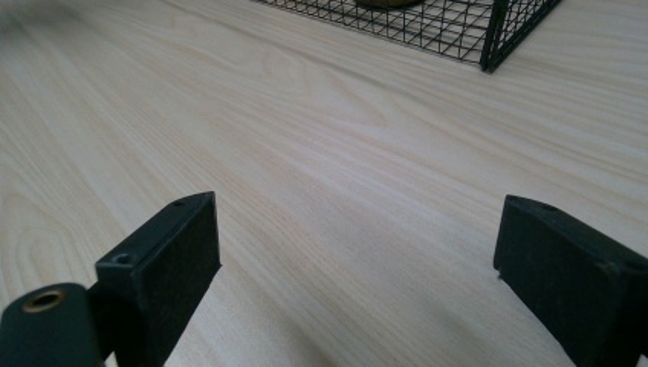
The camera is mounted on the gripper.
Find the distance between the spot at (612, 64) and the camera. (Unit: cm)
18.1 cm.
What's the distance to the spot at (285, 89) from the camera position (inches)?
8.5 in.
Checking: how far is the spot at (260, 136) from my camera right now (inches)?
7.5 in.
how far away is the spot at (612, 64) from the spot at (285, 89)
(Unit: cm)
18.7 cm.
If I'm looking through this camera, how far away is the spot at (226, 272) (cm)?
14.1 cm.
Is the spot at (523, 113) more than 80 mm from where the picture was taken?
Yes.
